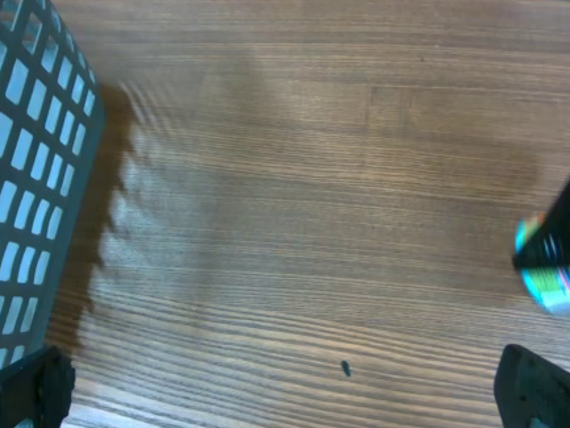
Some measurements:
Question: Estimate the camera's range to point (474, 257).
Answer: 36.4 centimetres

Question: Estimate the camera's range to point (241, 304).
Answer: 36.5 centimetres

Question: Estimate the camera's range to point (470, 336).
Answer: 34.8 centimetres

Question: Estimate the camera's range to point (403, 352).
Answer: 34.9 centimetres

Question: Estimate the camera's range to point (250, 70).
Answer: 42.0 centimetres

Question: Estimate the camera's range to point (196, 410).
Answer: 34.7 centimetres

